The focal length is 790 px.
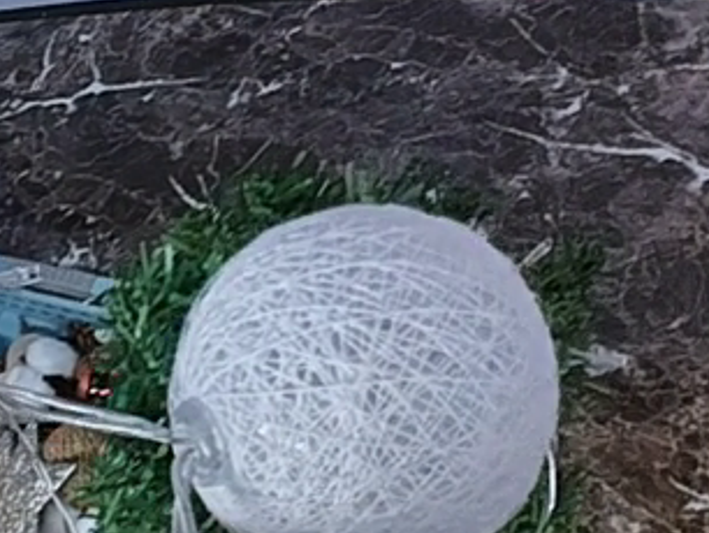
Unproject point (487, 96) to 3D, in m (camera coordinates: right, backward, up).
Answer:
(0.091, -0.522, 0.112)

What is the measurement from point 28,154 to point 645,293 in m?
0.480

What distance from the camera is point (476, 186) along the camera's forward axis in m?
0.497

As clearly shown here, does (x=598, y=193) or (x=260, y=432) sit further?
(x=598, y=193)

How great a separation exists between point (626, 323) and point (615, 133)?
0.125m

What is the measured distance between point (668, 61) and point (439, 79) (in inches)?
6.30

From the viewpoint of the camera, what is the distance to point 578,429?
1.376 ft

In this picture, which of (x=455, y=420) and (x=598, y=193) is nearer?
(x=455, y=420)

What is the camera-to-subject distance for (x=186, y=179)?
1.827 ft

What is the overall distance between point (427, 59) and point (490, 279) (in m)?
0.481

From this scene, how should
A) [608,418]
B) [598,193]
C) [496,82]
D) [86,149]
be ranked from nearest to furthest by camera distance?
[608,418], [598,193], [496,82], [86,149]

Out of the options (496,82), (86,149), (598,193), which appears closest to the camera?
(598,193)

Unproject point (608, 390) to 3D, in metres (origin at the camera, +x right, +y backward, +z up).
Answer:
(0.141, -0.423, -0.069)

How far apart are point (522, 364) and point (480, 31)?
0.495m

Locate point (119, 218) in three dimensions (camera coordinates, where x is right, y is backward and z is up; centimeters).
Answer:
(-17.0, -55.7, 3.4)

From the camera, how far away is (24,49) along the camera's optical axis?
0.674 m

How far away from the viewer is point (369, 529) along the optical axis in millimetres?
90

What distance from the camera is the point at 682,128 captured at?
1.556 ft

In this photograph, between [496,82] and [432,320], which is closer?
[432,320]

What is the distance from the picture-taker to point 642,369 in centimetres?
42.3

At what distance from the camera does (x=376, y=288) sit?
0.292 feet

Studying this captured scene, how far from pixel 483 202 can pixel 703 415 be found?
0.186m

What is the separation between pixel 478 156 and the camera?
1.658 ft
